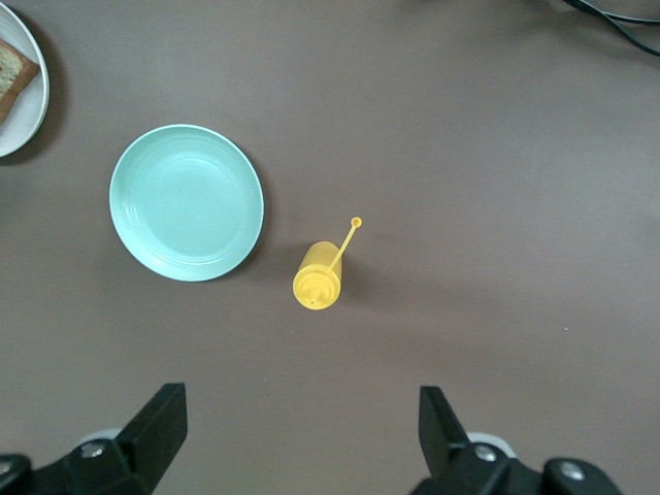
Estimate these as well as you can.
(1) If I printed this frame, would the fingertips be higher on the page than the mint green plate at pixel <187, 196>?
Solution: No.
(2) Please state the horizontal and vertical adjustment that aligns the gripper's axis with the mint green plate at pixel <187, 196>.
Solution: Left by 0.177 m, then up by 0.087 m.
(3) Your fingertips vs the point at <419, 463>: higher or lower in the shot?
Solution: Higher.
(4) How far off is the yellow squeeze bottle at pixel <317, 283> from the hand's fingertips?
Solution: 0.230 m.
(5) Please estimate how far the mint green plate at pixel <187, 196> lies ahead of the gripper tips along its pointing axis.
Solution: 0.374 m.
